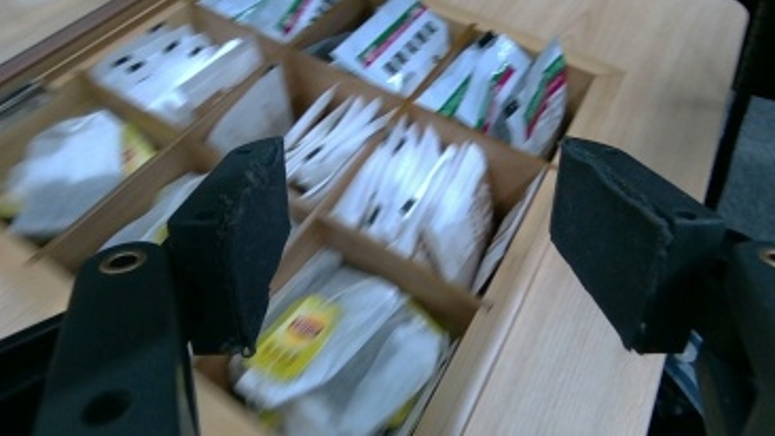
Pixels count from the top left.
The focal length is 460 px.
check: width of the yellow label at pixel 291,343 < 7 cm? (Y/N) Y.
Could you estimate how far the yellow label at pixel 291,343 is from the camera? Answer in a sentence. Relative to the camera, the yellow label at pixel 291,343 sits at a depth of 15.4 cm.
